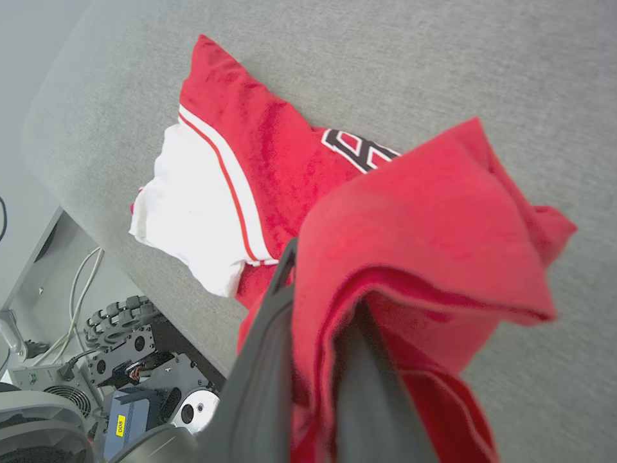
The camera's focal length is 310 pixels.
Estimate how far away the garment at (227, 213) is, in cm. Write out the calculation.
Actual span: about 15.0 cm
Opposite edges: (192, 271), (292, 107)
Span in pixels = sqrt((292 - 192)^2 + (271 - 107)^2) = 192 px
Depth = focal length * actual span / span in pixels = 310 * 15.0 / 192 = 24.2 cm
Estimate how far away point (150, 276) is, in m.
0.282
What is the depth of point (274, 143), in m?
0.238
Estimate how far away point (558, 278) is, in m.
0.154
